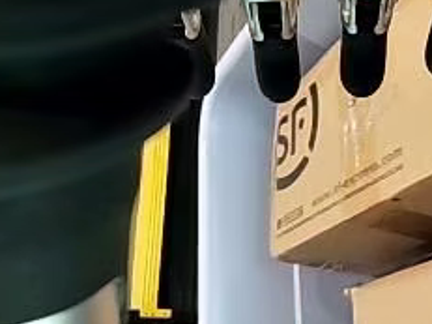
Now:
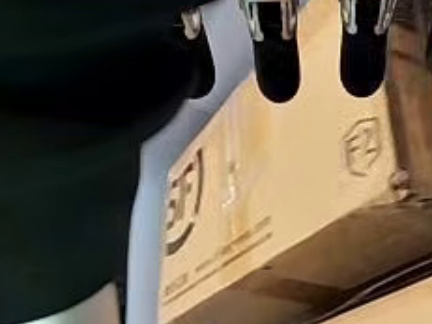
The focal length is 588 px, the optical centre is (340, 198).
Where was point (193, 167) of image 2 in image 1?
[306, 102]
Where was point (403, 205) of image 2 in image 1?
out of view
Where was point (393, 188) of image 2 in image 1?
out of view
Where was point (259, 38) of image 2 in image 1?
on the gripper
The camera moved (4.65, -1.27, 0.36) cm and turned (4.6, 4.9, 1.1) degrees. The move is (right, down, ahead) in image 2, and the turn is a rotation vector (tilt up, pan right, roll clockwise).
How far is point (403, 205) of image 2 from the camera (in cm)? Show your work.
In image 1: out of view, so can't triangulate
Estimated depth ≈ 27.0 cm
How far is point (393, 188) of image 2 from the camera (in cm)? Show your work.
In image 1: out of view, so can't triangulate
Estimated depth ≈ 26.5 cm
